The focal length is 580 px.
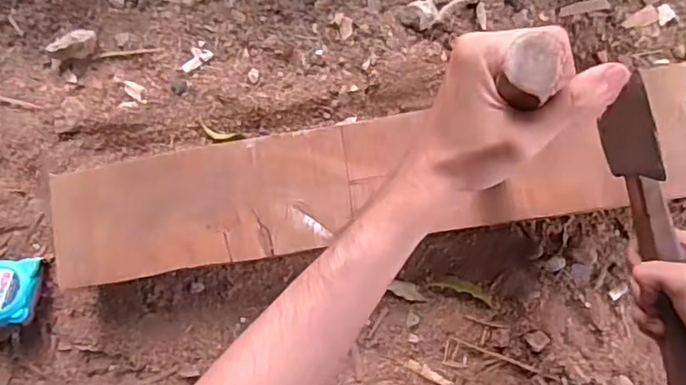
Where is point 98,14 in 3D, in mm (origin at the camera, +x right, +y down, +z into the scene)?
(-274, -201, 669)

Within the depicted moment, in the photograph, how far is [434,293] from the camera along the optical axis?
56.9cm

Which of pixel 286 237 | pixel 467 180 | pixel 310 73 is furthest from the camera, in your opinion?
pixel 310 73

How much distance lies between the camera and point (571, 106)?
0.944 ft

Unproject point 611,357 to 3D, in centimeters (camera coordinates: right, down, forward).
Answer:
(25.4, 15.6, 53.2)

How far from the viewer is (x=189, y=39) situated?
65.1 centimetres

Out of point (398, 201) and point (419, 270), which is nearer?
point (398, 201)

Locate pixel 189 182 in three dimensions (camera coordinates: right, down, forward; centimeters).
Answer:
(-14.6, -0.9, 56.3)

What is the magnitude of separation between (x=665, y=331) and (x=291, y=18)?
18.72 inches

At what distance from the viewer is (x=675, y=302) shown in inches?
16.17

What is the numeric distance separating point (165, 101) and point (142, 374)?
28.7cm

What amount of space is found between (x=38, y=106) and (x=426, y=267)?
45.8 cm

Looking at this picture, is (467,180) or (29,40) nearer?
(467,180)

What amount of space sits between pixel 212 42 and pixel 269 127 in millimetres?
120

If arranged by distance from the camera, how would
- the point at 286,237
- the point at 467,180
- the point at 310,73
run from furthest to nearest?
1. the point at 310,73
2. the point at 286,237
3. the point at 467,180

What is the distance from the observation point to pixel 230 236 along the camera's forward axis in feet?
1.783

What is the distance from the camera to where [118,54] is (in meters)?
0.659

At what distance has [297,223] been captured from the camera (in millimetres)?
538

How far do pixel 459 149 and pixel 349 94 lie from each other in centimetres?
29.7

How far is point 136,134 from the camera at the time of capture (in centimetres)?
63.6

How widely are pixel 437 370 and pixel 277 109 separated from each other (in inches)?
12.26

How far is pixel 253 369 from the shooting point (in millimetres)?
319

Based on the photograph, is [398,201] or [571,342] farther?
[571,342]
